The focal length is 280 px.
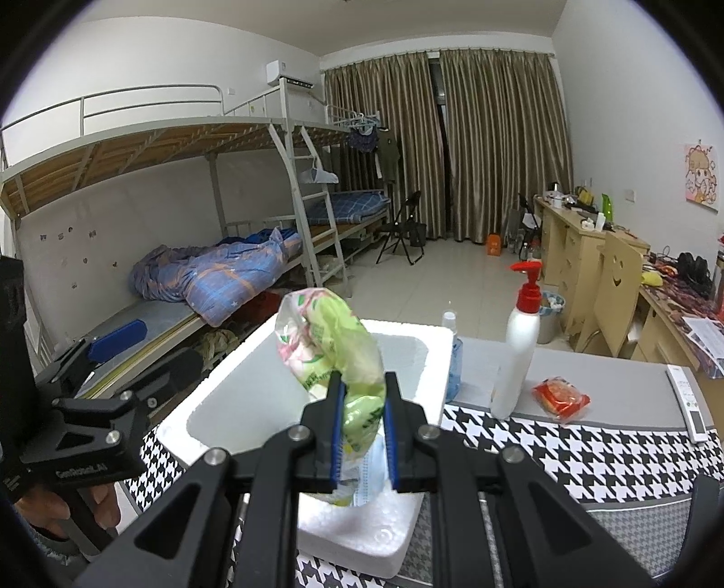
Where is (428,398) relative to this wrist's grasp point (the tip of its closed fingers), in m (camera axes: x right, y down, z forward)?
(0.039, 0.018, 0.030)

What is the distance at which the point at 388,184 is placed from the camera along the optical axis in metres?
3.447

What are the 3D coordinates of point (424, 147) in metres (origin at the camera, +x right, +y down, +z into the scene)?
(0.821, -2.119, 3.163)

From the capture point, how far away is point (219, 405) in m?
0.189

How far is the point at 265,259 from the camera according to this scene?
4.956 ft

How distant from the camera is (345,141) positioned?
318.7cm

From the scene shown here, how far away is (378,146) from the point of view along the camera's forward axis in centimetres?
296.2

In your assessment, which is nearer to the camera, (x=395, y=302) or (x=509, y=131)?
(x=395, y=302)

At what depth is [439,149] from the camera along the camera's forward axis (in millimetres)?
3101

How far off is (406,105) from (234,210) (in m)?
2.579

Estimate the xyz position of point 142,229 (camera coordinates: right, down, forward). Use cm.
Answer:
(-173.0, -61.6, 161.2)

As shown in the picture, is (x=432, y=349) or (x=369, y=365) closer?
(x=369, y=365)

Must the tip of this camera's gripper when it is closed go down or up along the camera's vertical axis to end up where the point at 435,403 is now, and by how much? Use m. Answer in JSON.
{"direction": "down", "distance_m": 0.020}

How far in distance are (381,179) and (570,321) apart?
9.024 ft

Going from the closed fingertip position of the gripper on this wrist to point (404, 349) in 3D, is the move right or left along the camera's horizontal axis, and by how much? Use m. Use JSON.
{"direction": "right", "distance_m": 0.033}

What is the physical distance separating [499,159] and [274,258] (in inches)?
120.25

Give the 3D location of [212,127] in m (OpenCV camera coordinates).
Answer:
(-0.903, -1.092, 1.229)

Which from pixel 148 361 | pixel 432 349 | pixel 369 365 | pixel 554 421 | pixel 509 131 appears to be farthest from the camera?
pixel 509 131

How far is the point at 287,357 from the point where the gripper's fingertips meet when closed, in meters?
0.047

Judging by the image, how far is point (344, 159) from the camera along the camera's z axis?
3.673 m

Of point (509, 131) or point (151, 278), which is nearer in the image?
point (151, 278)

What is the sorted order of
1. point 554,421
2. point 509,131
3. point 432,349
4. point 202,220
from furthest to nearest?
point 509,131, point 202,220, point 554,421, point 432,349

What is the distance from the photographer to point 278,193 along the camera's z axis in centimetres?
297.9

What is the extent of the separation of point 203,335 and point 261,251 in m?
0.665

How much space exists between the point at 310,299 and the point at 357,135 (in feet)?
9.783

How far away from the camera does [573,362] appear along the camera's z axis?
0.366m

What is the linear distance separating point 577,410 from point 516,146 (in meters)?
3.610
